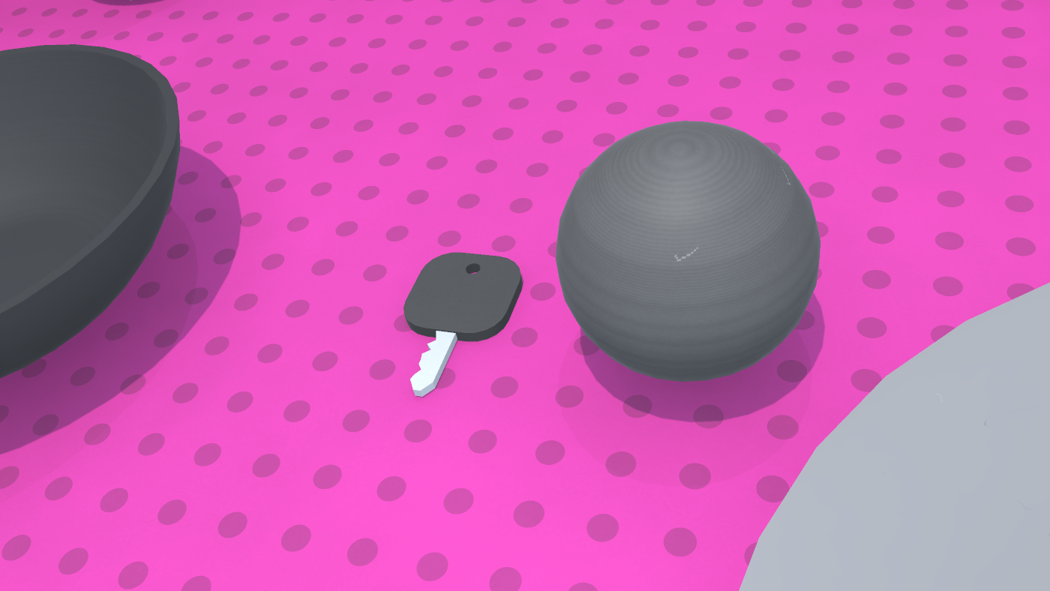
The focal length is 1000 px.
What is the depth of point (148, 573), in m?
0.22
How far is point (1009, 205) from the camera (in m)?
0.26
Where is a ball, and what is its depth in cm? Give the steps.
Position in the image: (688, 250)
Endpoints: (560, 279), (816, 222)
Size in pixels = sqrt((816 - 560)^2 + (279 - 222)^2) = 262 px
Physical size: about 5.4 cm
Depth = focal length * physical size / size in pixels = 1000 * 5.4 / 262 = 20.6 cm
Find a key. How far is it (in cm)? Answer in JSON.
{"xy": [459, 307], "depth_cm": 25.5}
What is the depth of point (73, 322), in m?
0.25
